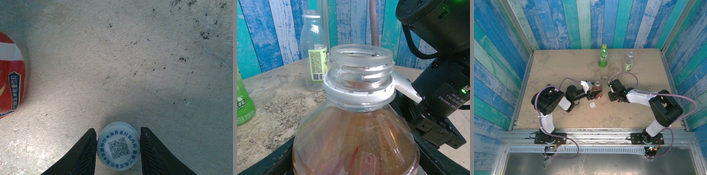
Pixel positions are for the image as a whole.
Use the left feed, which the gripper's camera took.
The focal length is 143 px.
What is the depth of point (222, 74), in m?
0.107
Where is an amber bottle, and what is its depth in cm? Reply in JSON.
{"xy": [9, 87], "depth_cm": 9.0}
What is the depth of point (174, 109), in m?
0.106
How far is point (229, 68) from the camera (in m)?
0.108
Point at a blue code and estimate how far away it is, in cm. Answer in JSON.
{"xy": [118, 146], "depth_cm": 9.1}
